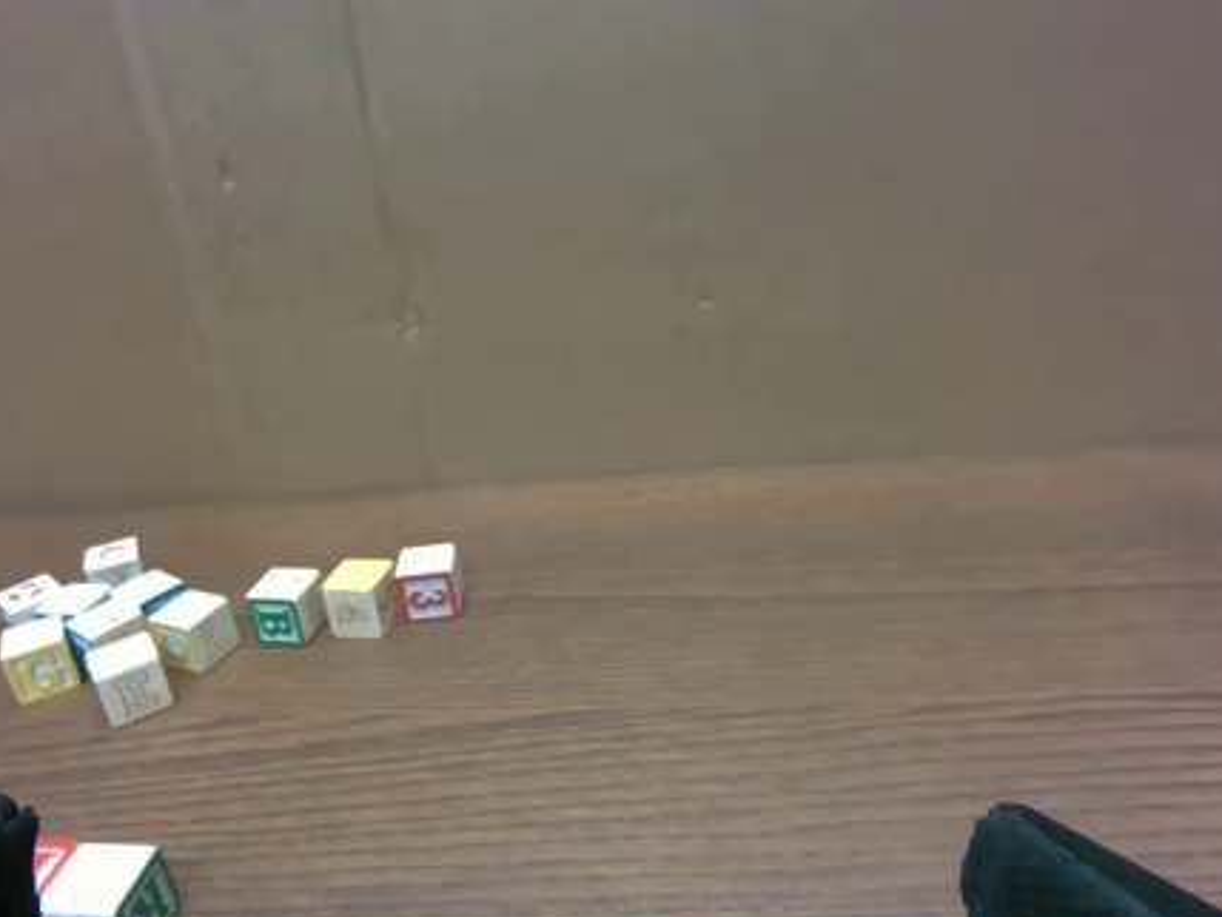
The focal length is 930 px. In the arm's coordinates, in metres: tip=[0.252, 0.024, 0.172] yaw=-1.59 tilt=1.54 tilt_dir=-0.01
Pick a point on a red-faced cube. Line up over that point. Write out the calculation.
Red-faced cube: at (428, 570)
Where the gripper would land: below the image
Offset right in the image ≈ -0.074 m
Offset up in the image ≈ 0.348 m
Image right, in the arm's axes = (cos(yaw), sin(yaw)) = (cos(-1.59), sin(-1.59)) = (-0.019, -1.000)
Image up, in the arm's axes = (-sin(yaw), cos(yaw)) = (1.000, -0.019)
Move = offset right × image right + offset up × image up = -0.074 × (-0.019, -1.000) + 0.348 × (1.000, -0.019) = (0.349, 0.067) m
Goal = tip + move = (0.252, 0.024) + (0.349, 0.067) = (0.601, 0.091) m
Distance to move = √(0.349² + 0.067²) = 0.355 m
Lined up to begin with (within 0.02 m)? 0.355 ≥ 0.02, so no
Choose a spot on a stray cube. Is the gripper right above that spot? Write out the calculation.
Stray cube: at (195, 625)
Where the gripper would land: below the image
Offset right in the image ≈ -0.192 m
Offset up in the image ≈ 0.321 m
Image right, in the arm's axes = (cos(yaw), sin(yaw)) = (cos(-1.59), sin(-1.59)) = (-0.019, -1.000)
Image up, in the arm's axes = (-sin(yaw), cos(yaw)) = (1.000, -0.019)
Move = offset right × image right + offset up × image up = -0.192 × (-0.019, -1.000) + 0.321 × (1.000, -0.019) = (0.325, 0.186) m
Goal = tip + move = (0.252, 0.024) + (0.325, 0.186) = (0.577, 0.210) m
Distance to move = √(0.325² + 0.186²) = 0.374 m
Lined up (within 0.02 m)? 0.374 ≥ 0.02, so no
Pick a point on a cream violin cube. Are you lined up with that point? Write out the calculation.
Cream violin cube: at (123, 664)
Where the gripper would land: below the image
Offset right in the image ≈ -0.215 m
Offset up in the image ≈ 0.288 m
Image right, in the arm's axes = (cos(yaw), sin(yaw)) = (cos(-1.59), sin(-1.59)) = (-0.019, -1.000)
Image up, in the arm's axes = (-sin(yaw), cos(yaw)) = (1.000, -0.019)
Move = offset right × image right + offset up × image up = -0.215 × (-0.019, -1.000) + 0.288 × (1.000, -0.019) = (0.292, 0.210) m
Goal = tip + move = (0.252, 0.024) + (0.292, 0.210) = (0.544, 0.234) m
Distance to move = √(0.292² + 0.210²) = 0.360 m
Lined up (within 0.02 m)? 0.360 ≥ 0.02, so no
